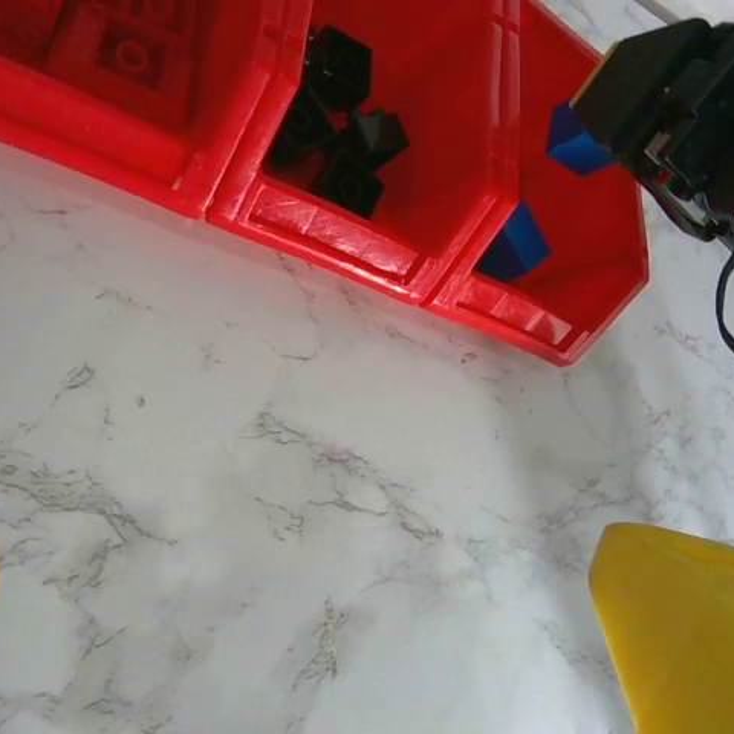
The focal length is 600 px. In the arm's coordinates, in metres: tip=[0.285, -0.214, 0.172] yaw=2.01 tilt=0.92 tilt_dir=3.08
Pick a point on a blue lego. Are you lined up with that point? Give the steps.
Blue lego: pixel (571, 144)
Spot straight below the gripper: (69, 530)
Gap right in the picture ≈ 0.217 m
Gap up in the picture ≈ 0.199 m
Picture right, in the arm's axes = (cos(yaw), sin(yaw)) = (cos(2.01), sin(2.01)) = (-0.425, 0.905)
Picture up, in the arm's axes = (-sin(yaw), cos(yaw)) = (-0.905, -0.425)
Move = gap right × picture right + gap up × picture up = 0.217 × (-0.425, 0.905) + 0.199 × (-0.905, -0.425) = (-0.272, 0.112) m
New position = tip + move = (0.285, -0.214) + (-0.272, 0.112) = (0.013, -0.102) m
Length of the move = √((-0.272)² + 0.112²) = 0.294 m
Lined up (within 0.02 m)? 0.294 ≥ 0.02, so no
